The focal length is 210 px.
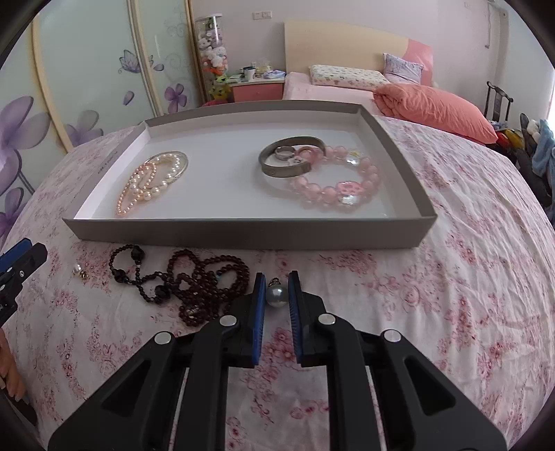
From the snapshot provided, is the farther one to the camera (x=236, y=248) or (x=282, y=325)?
(x=236, y=248)

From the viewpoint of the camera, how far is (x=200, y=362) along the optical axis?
0.055 meters

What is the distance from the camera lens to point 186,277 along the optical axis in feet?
0.377

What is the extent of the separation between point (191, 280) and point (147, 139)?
27.5 cm

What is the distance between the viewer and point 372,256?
135 millimetres

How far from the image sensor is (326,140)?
0.230 m

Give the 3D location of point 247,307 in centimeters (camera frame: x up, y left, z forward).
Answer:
(-3.6, 1.3, 8.9)

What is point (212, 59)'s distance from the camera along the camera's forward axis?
4.669 ft

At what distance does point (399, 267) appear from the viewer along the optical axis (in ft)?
0.421

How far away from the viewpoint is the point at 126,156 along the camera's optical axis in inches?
9.11

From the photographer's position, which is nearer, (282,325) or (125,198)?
(282,325)

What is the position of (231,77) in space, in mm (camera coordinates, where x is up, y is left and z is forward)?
(1333, 408, 1564)

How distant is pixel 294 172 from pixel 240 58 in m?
2.118

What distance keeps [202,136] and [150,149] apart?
3.22 inches

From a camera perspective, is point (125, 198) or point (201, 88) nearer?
point (125, 198)

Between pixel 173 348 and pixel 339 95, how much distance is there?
59.06 inches

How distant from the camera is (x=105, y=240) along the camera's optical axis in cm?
14.8

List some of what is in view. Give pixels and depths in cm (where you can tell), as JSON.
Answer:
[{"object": "beaded bracelet", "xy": [341, 184]}, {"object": "small earring", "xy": [80, 271]}, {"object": "bed", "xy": [333, 92], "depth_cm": 122.4}, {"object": "bedspread", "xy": [433, 295], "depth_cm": 11.1}, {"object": "tray", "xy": [242, 230], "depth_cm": 12.4}, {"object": "metal bangle", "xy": [289, 161]}]
